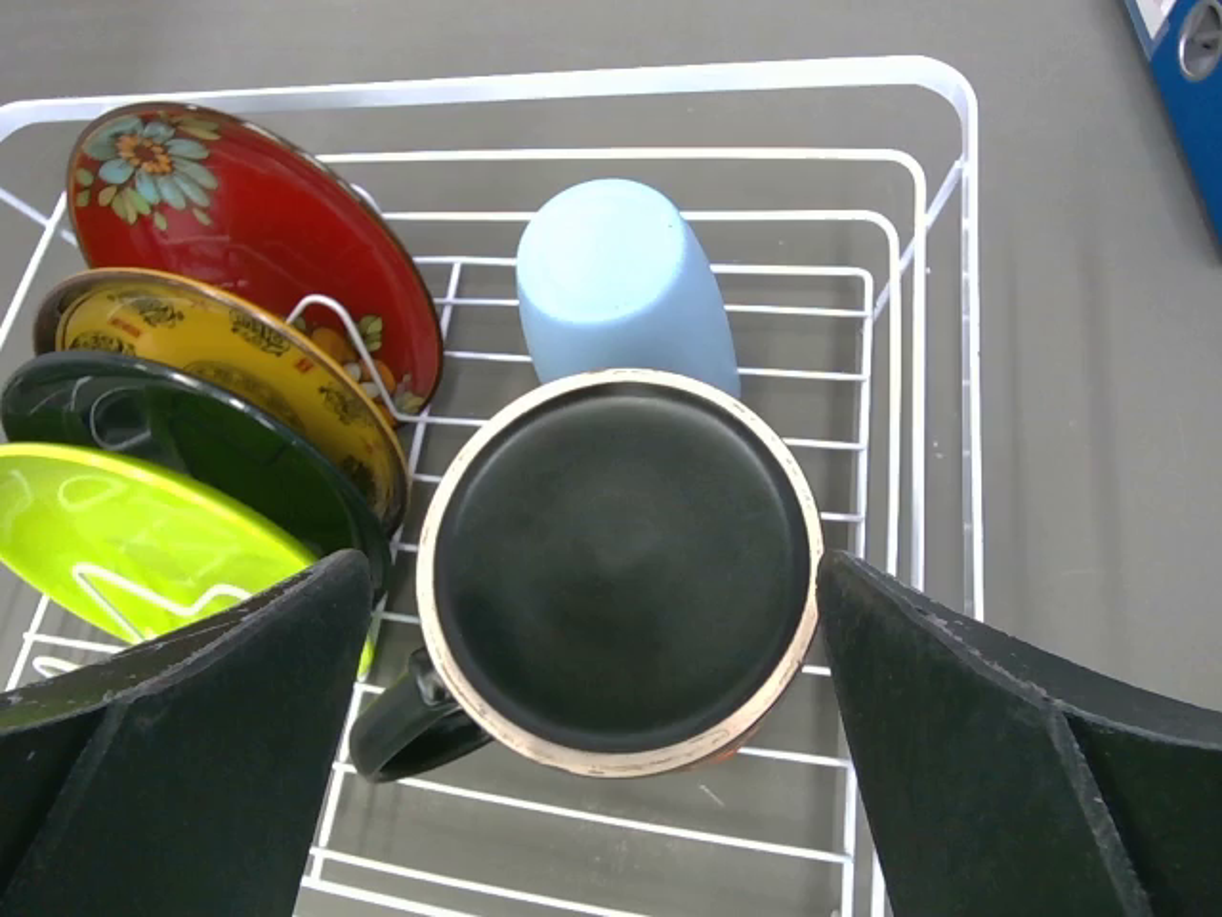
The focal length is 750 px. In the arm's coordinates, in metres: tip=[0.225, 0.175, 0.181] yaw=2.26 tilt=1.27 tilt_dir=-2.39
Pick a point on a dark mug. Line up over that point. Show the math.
Dark mug: at (621, 566)
Going straight down, the gripper lands at: (626, 604)
Error right in the image ≈ -0.002 m
Error up in the image ≈ 0.009 m
Image right, in the arm's axes = (cos(yaw), sin(yaw)) = (cos(2.26), sin(2.26)) = (-0.636, 0.772)
Image up, in the arm's axes = (-sin(yaw), cos(yaw)) = (-0.772, -0.636)
Move = error right * image right + error up * image up = -0.002 * (-0.636, 0.772) + 0.009 * (-0.772, -0.636) = (-0.006, -0.007) m
New position = tip + move = (0.225, 0.175) + (-0.006, -0.007) = (0.219, 0.168) m
Distance to move = sqrt((-0.006)^2 + (-0.007)^2) = 0.009 m
Lined up already (within 0.02 m)? 0.009 < 0.02, so yes
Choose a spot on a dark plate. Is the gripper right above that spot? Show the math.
Dark plate: at (191, 451)
Going straight down, the gripper lands at: (626, 604)
Error right in the image ≈ -0.162 m
Error up in the image ≈ 0.067 m
Image right, in the arm's axes = (cos(yaw), sin(yaw)) = (cos(2.26), sin(2.26)) = (-0.636, 0.772)
Image up, in the arm's axes = (-sin(yaw), cos(yaw)) = (-0.772, -0.636)
Move = error right * image right + error up * image up = -0.162 * (-0.636, 0.772) + 0.067 * (-0.772, -0.636) = (0.051, -0.168) m
New position = tip + move = (0.225, 0.175) + (0.051, -0.168) = (0.276, 0.007) m
Distance to move = sqrt(0.051^2 + (-0.168)^2) = 0.176 m
Lined up (within 0.02 m)? 0.176 >= 0.02, so no
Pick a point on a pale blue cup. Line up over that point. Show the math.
Pale blue cup: at (621, 277)
Going straight down, the gripper lands at: (626, 604)
Error right in the image ≈ -0.001 m
Error up in the image ≈ 0.095 m
Image right, in the arm's axes = (cos(yaw), sin(yaw)) = (cos(2.26), sin(2.26)) = (-0.636, 0.772)
Image up, in the arm's axes = (-sin(yaw), cos(yaw)) = (-0.772, -0.636)
Move = error right * image right + error up * image up = -0.001 * (-0.636, 0.772) + 0.095 * (-0.772, -0.636) = (-0.073, -0.061) m
New position = tip + move = (0.225, 0.175) + (-0.073, -0.061) = (0.152, 0.114) m
Distance to move = sqrt((-0.073)^2 + (-0.061)^2) = 0.095 m
Lined up already (within 0.02 m)? 0.095 >= 0.02, so no
